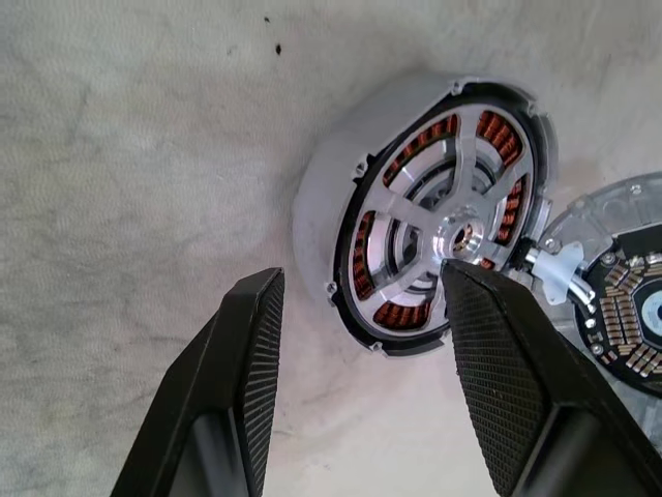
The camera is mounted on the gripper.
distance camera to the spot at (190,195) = 0.109 m
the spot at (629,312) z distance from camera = 0.120 m
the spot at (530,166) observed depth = 0.140 m
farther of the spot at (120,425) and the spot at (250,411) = The spot at (120,425)
